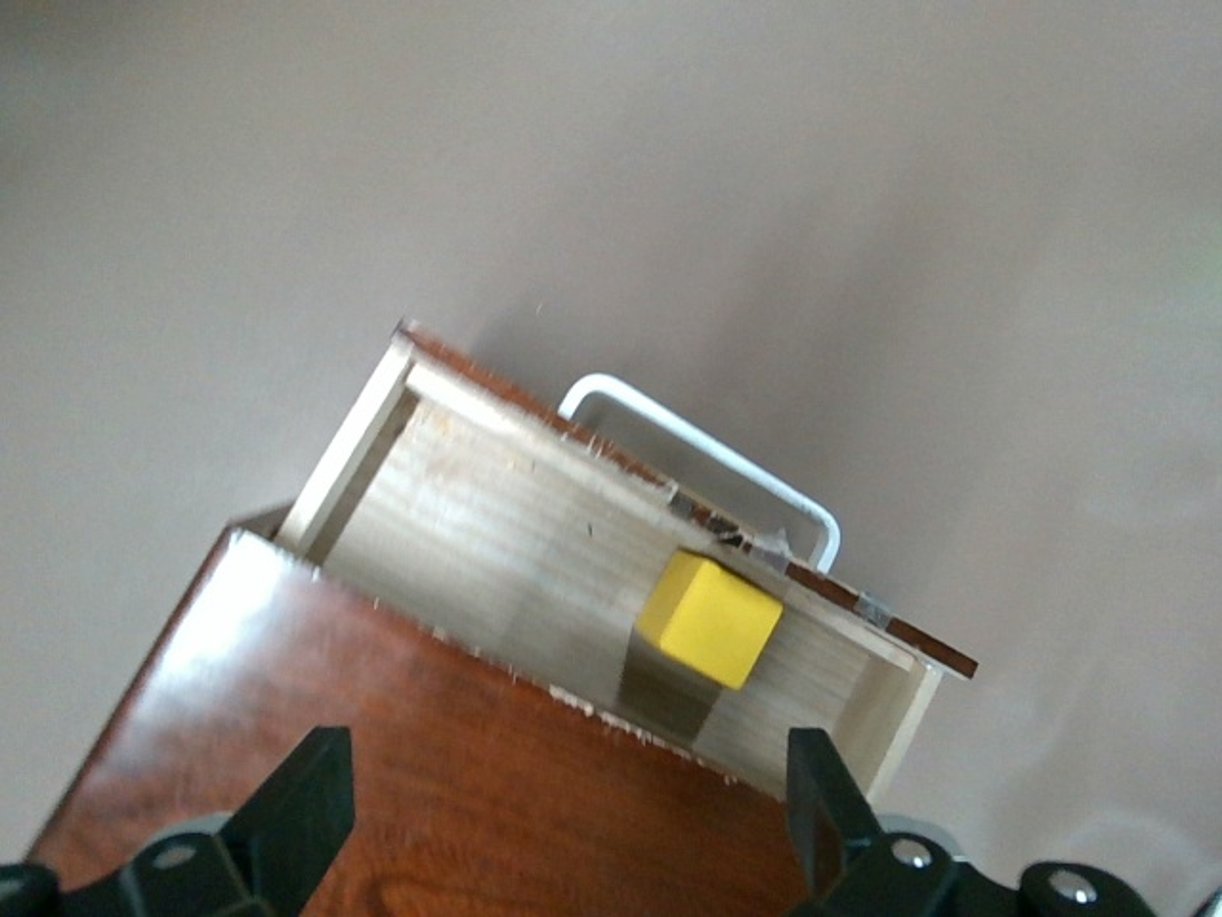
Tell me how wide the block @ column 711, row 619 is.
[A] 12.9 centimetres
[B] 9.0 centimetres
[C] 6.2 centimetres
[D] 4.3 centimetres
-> [C] 6.2 centimetres
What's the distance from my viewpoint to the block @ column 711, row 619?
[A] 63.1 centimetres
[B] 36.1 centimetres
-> [B] 36.1 centimetres
